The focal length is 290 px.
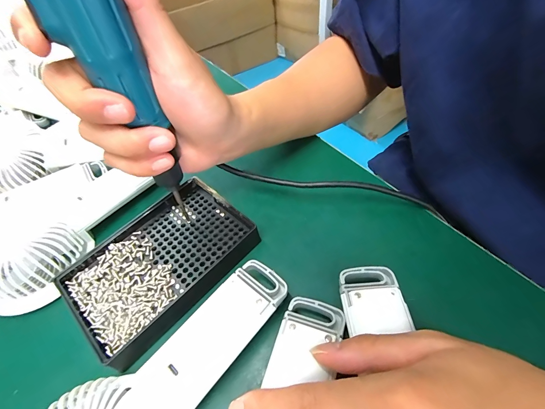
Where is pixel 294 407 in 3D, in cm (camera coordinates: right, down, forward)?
(1.0, 9.5, 13.4)

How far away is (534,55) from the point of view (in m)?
0.19

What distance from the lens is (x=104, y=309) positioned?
207 mm

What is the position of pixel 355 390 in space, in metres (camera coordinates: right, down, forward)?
(0.036, 0.081, 0.124)

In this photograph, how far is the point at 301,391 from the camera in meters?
0.14

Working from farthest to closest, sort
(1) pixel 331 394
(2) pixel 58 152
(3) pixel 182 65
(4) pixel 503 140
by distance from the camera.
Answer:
(2) pixel 58 152
(4) pixel 503 140
(3) pixel 182 65
(1) pixel 331 394

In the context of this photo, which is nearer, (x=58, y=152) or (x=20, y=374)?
(x=20, y=374)

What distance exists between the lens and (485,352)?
0.13m

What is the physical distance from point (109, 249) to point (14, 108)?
28.1 centimetres

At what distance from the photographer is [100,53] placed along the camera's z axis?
0.14 m

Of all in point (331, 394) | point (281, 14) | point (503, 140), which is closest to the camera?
point (331, 394)

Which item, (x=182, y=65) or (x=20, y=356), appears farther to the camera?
(x=20, y=356)

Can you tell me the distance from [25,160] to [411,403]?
0.37m

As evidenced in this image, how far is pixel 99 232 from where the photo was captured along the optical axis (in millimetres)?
267

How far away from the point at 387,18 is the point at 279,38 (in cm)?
168.7

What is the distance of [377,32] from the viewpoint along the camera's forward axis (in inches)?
10.76

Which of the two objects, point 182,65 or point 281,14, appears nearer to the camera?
point 182,65

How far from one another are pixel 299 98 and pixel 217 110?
0.358 feet

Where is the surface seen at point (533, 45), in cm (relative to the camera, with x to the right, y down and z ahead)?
(16.9, -10.3, 18.4)

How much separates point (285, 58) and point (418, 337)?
1.97 m

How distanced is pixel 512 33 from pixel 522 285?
0.581 feet

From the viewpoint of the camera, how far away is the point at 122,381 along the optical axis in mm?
162

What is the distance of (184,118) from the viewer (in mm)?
177
